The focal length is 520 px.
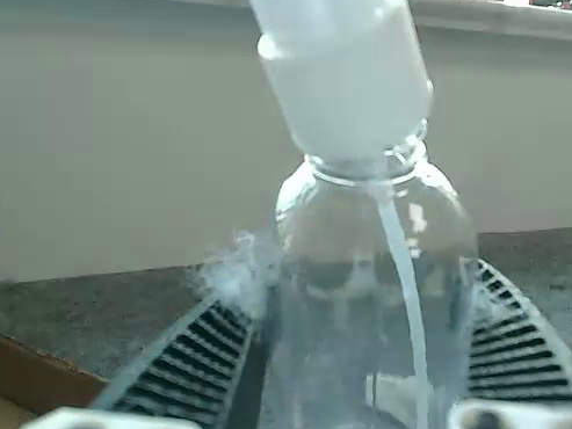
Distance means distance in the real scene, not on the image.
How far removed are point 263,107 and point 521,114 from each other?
0.300 meters

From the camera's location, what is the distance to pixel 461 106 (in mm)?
543

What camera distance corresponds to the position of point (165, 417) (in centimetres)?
8.7

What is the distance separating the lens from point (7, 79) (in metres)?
0.405

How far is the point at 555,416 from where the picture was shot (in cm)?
7.5

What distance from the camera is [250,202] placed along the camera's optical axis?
0.505m

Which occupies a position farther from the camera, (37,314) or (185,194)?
(185,194)

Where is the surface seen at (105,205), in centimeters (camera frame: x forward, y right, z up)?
(46.1, -15.5, 0.8)

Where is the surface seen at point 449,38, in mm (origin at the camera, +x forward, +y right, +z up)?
(508, 163, 175)

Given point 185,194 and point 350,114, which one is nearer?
point 350,114

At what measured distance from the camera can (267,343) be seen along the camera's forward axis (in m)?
0.111

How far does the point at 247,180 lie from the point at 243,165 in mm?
16

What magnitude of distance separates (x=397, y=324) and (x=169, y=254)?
41.8cm

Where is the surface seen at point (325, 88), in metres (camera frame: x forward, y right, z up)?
(0.076, 0.006, 0.018)

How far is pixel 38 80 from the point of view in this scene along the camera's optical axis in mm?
412

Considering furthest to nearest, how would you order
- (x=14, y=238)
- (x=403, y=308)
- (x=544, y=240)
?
(x=544, y=240), (x=14, y=238), (x=403, y=308)

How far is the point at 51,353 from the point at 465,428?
14.68 inches

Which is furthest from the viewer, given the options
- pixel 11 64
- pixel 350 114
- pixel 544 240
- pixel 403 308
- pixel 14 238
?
pixel 544 240

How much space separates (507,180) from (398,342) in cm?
55.6

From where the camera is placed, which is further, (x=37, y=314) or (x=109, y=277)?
(x=109, y=277)

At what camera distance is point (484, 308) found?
101 millimetres

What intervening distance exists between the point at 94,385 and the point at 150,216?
0.210 meters

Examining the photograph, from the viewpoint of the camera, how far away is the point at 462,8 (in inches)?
18.30
